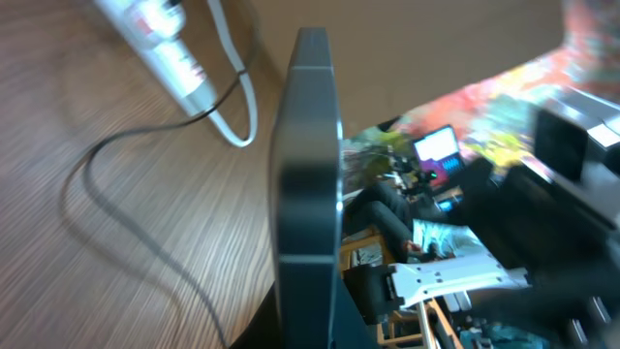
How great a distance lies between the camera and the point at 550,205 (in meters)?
0.20

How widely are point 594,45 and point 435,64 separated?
6.719 ft

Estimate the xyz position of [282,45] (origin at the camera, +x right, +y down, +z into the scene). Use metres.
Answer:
(-0.073, -0.332, 0.798)

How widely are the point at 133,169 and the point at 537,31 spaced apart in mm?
874

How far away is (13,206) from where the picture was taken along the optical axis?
0.760 feet

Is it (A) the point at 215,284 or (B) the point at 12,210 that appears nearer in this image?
(B) the point at 12,210

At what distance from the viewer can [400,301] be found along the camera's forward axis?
45.5cm

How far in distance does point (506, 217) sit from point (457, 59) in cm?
66.1

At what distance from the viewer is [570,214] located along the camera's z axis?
191 millimetres

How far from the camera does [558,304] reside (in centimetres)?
17.4

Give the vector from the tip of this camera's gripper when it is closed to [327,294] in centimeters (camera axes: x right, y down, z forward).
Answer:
(0.4, -1.4, -4.2)

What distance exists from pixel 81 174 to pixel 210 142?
201 millimetres

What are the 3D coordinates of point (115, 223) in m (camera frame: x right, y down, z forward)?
(-0.186, 0.046, 0.297)

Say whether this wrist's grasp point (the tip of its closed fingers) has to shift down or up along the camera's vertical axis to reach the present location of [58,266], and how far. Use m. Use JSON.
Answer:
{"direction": "down", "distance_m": 0.038}

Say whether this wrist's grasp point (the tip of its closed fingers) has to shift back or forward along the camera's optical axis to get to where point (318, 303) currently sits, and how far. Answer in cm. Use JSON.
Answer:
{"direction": "back", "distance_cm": 4.1}

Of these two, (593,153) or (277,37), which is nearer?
(593,153)

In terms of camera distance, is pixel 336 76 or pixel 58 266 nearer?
pixel 58 266

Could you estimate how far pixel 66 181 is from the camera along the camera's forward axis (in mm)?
270

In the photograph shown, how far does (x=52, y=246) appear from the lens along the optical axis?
24.6cm

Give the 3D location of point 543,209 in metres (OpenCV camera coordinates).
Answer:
(0.155, 0.023, 0.207)

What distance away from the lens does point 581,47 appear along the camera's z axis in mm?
2041

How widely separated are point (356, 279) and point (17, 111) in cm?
43.7

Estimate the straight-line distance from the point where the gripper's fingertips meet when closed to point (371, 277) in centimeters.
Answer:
40.6

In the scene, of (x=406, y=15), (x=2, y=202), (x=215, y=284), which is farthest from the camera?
(x=406, y=15)

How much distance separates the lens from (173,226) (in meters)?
0.36

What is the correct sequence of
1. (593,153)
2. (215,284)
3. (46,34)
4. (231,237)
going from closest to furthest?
(593,153), (46,34), (215,284), (231,237)

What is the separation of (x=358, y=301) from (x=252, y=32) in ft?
2.10
